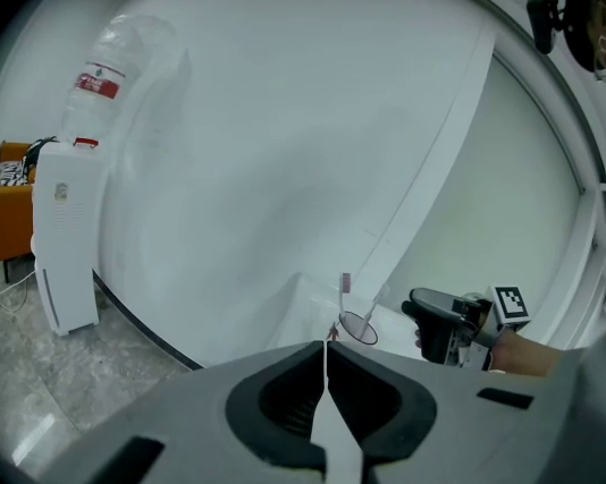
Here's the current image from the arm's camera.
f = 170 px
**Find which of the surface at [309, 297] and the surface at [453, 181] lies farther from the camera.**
The surface at [453, 181]

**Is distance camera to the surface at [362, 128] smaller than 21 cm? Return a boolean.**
False

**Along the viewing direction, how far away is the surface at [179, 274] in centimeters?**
59.7 cm

